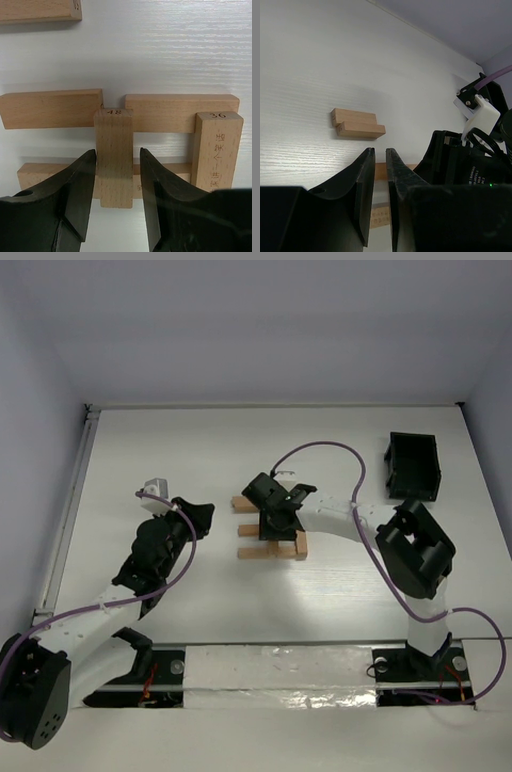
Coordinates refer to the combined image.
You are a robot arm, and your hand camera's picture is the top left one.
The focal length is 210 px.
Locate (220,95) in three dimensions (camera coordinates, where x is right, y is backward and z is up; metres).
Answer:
(0.065, -0.143, 0.021)

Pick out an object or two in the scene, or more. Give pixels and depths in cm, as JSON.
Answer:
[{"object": "loose block", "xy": [14, 13], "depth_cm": 11.4}]

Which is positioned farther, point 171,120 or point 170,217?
point 171,120

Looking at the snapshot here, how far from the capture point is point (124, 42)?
0.138 m

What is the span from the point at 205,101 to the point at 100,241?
17.6 cm

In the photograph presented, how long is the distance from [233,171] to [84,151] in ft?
0.369

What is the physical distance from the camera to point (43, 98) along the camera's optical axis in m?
0.143

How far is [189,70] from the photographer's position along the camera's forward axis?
5.58 inches

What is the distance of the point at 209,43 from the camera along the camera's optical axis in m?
0.134

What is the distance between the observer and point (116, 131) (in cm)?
13.4

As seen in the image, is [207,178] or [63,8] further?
[207,178]

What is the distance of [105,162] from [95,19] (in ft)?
0.310

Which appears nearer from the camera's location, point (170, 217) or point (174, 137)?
point (170, 217)

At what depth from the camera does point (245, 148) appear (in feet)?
0.529

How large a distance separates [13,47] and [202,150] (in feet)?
0.482

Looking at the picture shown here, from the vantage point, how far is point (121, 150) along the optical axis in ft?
0.455

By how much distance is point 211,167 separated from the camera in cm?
13.7

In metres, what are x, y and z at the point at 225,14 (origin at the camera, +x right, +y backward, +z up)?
(0.062, -0.127, 0.069)
